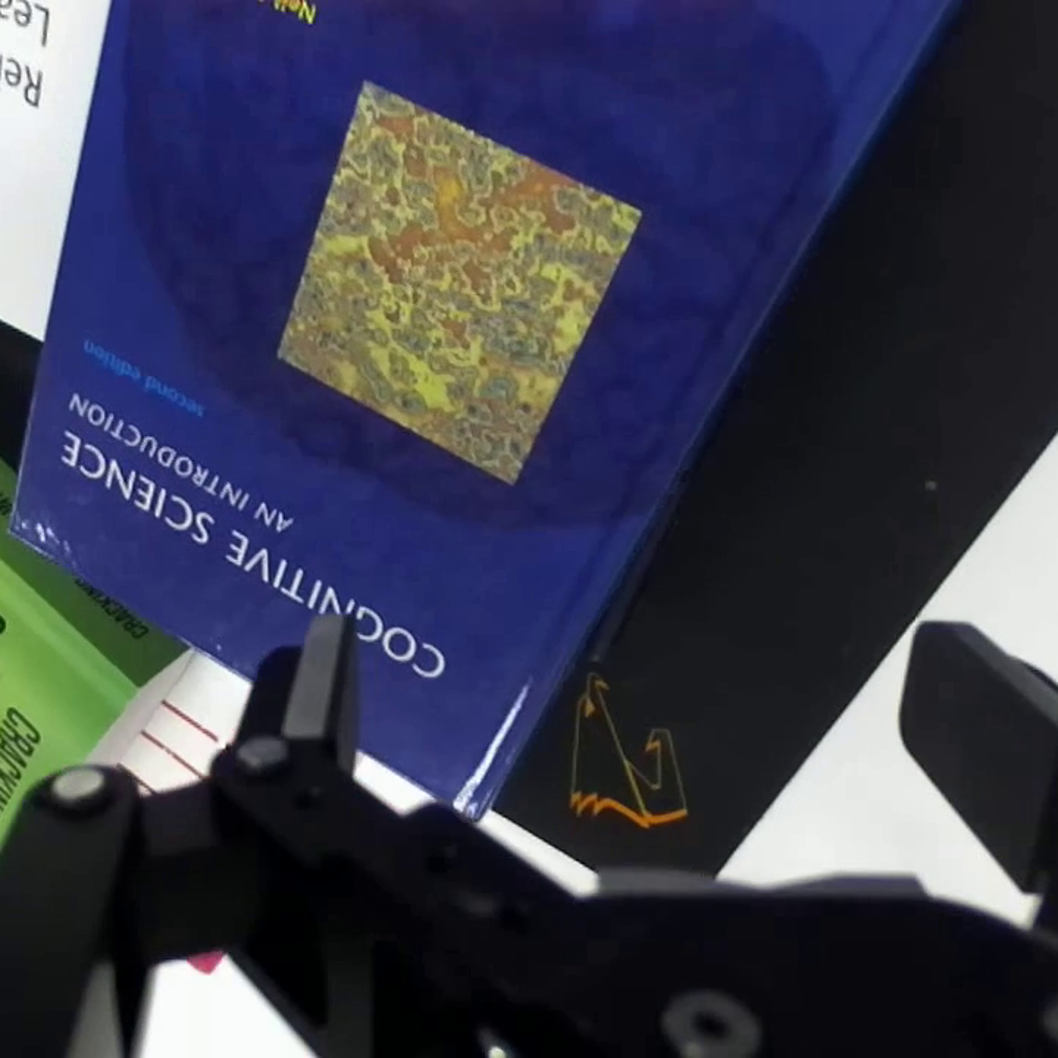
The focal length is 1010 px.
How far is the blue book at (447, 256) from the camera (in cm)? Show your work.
Physical size ≈ 18.3 cm
Edge pixels: (101, 58), (714, 410)
Size in the image = √((714 − 101)² + (410 − 58)²) = 707 px
Depth = focal length × physical size / size in the image = 1010 × 18.3 / 707 = 26.1 cm
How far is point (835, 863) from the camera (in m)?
0.37
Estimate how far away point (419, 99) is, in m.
0.24
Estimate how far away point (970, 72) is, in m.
0.27
